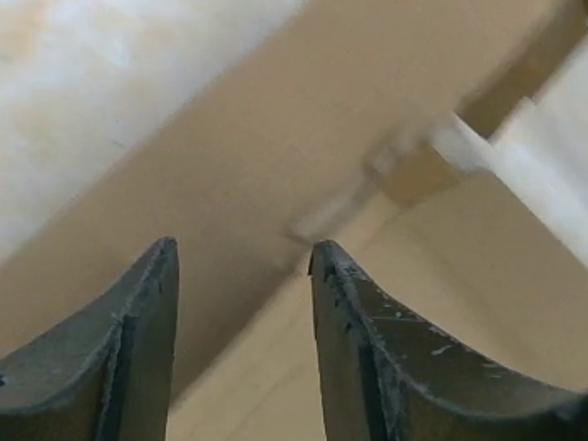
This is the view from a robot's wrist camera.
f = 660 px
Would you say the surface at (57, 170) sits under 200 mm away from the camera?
nope
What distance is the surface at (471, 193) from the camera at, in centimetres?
Roughly 37.8 cm from the viewpoint.
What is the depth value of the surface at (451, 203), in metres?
Maybe 0.373 m.
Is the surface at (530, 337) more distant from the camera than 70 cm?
nope
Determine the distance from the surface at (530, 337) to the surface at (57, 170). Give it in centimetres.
The distance is about 28.0 cm.
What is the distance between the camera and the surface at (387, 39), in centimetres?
That's 20.6 cm.
